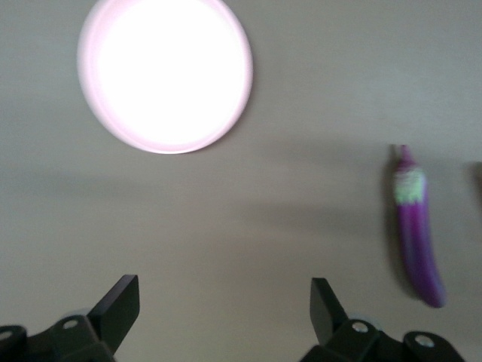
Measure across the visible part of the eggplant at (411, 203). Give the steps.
Real size: about 23.5 cm
Edges: (401, 146), (429, 305)
Size in the image = sqrt((429 - 401)^2 + (305 - 146)^2) = 161 px
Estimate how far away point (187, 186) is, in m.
0.404
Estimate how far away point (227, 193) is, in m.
0.406
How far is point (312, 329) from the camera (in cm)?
46.3
